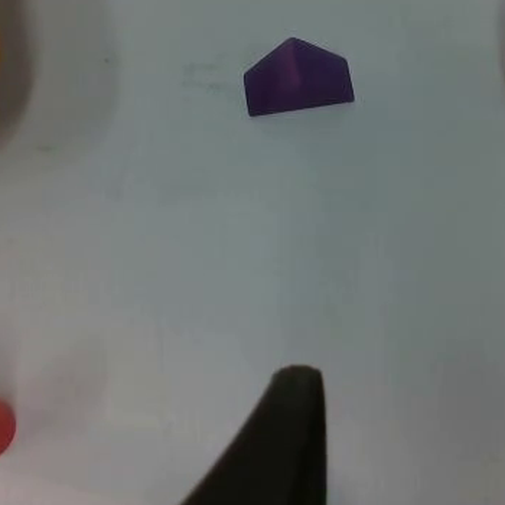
Estimate the camera's range to the block at [299, 80].
The camera is 46.0 cm from the block at [299, 80].
The block at [299, 80] less wide than 9.4 cm?
Yes
How long is the block at [299, 80] in actual size?
About 5.9 cm, I think.
